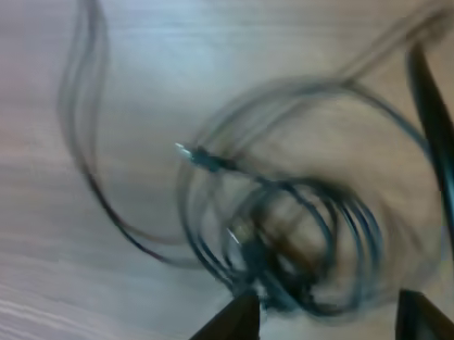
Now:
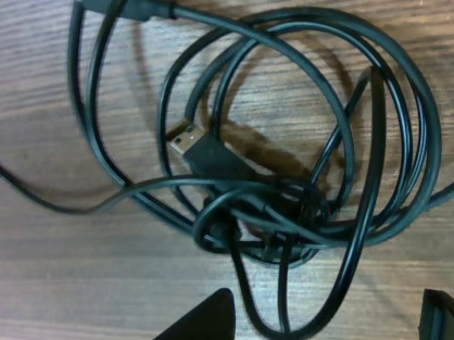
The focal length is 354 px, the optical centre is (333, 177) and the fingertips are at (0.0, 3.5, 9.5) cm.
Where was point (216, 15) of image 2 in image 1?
[263, 180]
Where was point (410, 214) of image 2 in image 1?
[358, 305]
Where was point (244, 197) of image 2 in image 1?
[265, 273]
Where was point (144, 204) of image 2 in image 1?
[202, 258]
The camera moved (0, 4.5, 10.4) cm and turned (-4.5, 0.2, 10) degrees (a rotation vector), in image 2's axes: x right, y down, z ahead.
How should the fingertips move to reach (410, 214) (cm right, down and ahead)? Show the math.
Match in image 1: (358, 305)
Lens distortion: small
Corrected for the turn = (358, 305) rotated by (4.5, -0.2, -10) degrees = (375, 269)
Shift in y = 269 − 214 = 55 px
Pixels from centre = 269 − 177 = 92 px
Depth = (focal length × move down − pixels from centre × move ahead) / shift = (354 × 4.5 − 92 × 10.4) / 55 = (1593 − 956.8) / 55 = 636.2 / 55 = 11.6 cm
Right of the camera = (x − centre x) × depth / focal length = (410 − 333) × 11.6 / 354 = 2.5 cm
Down from the camera = (y − centre y) × depth / focal length = (214 − 177) × 11.6 / 354 = 1.2 cm
From the fingertips = (right, down, depth) − fingertips = (2.5, 1.2, 11.6) − (0.0, 3.5, 9.5) = (2.5, -2.3, 2.1) cm
Would the fingertips close on that exact spot? no
